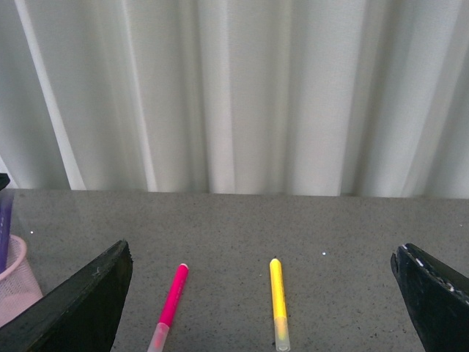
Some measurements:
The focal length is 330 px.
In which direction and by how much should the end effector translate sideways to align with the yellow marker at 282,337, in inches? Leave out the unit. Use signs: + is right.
+1.7
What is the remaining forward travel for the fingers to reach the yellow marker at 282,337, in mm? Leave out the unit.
143
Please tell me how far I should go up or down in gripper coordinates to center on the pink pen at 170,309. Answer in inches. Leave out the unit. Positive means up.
-10.1
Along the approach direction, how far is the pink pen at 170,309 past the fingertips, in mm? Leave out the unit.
181
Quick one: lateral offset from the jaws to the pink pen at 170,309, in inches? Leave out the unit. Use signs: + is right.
-3.3
